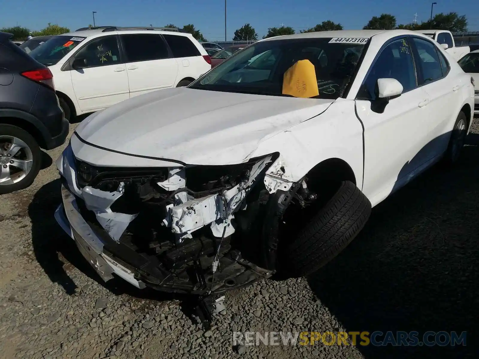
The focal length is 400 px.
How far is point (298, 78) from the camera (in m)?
3.10
